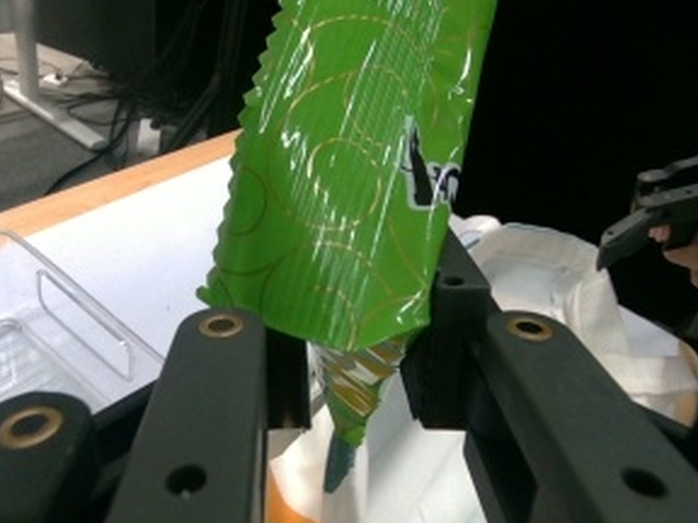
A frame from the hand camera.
> Looking at this photo, what's the depth of the packet seen at x=355, y=175? Answer in centimeters. A rough figure will do.
Around 9 cm.
> Depth-wise, the surface at x=432, y=352 or the surface at x=192, y=25: which comes first?
The surface at x=432, y=352 is closest.
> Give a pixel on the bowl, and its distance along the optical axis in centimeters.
I can't spot any bowl.
